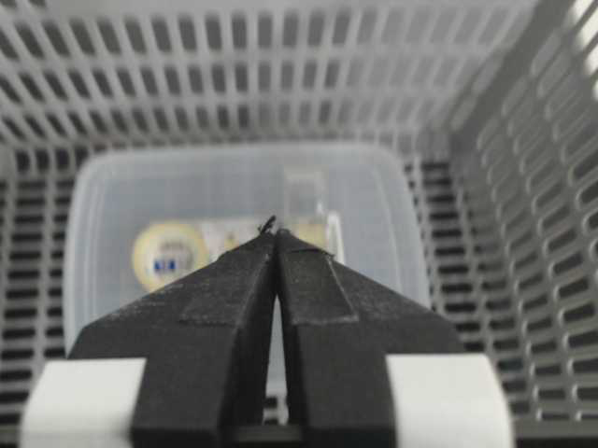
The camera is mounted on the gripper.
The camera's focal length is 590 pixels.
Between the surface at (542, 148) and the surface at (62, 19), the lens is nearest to the surface at (62, 19).
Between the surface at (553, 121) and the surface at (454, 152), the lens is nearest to the surface at (553, 121).
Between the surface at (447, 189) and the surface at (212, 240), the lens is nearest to the surface at (212, 240).
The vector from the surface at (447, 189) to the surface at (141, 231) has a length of 21.8 centimetres.
